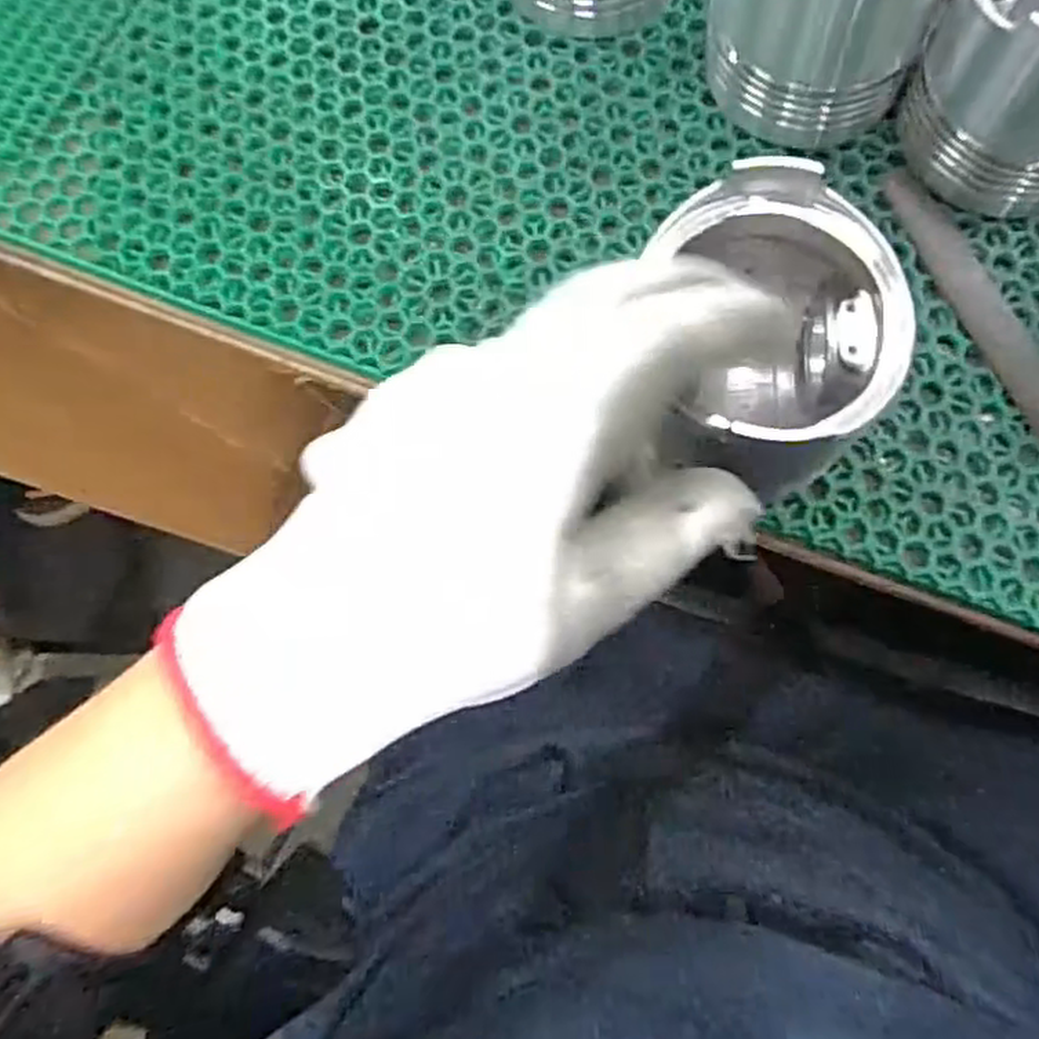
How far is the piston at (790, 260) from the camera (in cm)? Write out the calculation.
Endpoints: (771, 156), (771, 507)
Real size ≈ 11.8 cm
Size in pixels = 507 - 156 = 351 px
Focal length ≈ 850 px
Distance = focal length * real size / size in pixels = 850 * 11.8 / 351 = 28.6 cm
